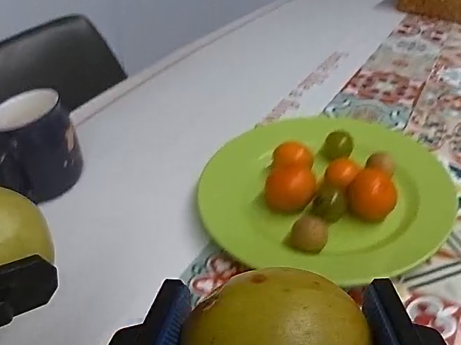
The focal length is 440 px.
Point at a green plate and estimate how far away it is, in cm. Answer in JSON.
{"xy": [362, 251], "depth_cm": 31.7}
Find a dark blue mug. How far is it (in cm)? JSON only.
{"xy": [36, 155], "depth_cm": 35.1}
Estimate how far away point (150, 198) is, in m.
0.384
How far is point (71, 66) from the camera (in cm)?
56.9
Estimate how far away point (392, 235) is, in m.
0.330
